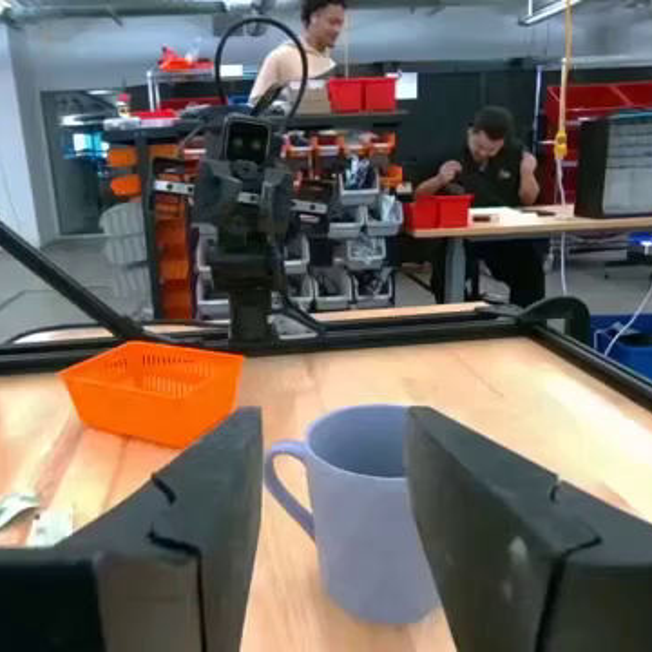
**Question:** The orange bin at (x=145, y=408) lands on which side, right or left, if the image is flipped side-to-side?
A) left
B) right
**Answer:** B

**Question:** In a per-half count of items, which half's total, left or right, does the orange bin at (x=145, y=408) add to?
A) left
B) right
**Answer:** A

